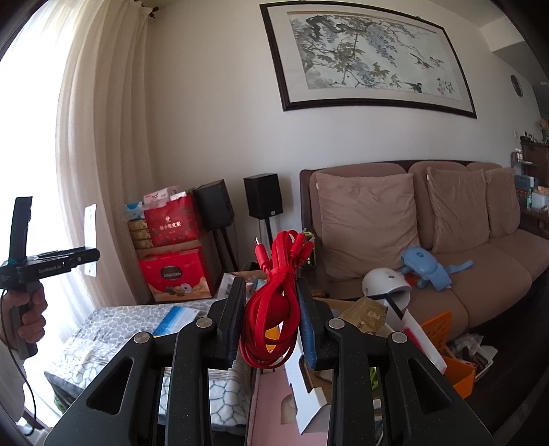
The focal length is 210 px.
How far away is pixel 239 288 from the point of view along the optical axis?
0.354 ft

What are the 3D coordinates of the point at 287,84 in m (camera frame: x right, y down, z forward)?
(0.111, -0.870, 1.071)

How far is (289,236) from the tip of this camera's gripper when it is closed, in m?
0.03

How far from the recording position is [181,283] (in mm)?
905

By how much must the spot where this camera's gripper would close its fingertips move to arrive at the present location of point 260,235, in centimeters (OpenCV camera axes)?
(-5.3, 1.0, 116.2)

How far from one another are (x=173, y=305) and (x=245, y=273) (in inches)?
17.91

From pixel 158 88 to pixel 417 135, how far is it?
1.79 m

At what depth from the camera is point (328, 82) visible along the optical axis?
1042mm

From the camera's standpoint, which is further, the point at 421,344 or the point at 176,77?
the point at 176,77

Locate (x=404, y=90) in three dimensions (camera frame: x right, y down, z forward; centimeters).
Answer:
(92.0, -93.0, 98.4)

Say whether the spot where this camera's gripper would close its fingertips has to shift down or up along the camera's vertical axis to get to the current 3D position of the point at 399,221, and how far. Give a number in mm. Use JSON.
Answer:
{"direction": "up", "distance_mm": 68}

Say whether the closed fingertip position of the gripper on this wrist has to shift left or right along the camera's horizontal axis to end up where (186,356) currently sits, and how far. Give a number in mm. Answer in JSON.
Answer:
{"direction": "left", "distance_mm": 29}

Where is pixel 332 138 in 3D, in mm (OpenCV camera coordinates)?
(377, -529, 1144)

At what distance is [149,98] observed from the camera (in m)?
1.10

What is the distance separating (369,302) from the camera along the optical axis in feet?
0.98

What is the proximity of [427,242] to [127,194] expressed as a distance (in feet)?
5.43

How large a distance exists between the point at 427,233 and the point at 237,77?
145.2 centimetres

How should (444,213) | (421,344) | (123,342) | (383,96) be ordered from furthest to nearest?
(383,96), (444,213), (123,342), (421,344)

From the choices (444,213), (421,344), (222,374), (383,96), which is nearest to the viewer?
(421,344)

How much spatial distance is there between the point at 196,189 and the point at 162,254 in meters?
0.36

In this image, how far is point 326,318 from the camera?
8.3 cm

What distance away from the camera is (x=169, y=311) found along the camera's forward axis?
0.52 meters

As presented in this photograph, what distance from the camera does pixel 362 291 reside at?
0.76 metres

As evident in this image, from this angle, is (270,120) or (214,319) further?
(270,120)

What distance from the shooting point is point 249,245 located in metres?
1.32

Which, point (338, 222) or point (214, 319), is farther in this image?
point (338, 222)

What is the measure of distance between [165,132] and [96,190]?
691mm
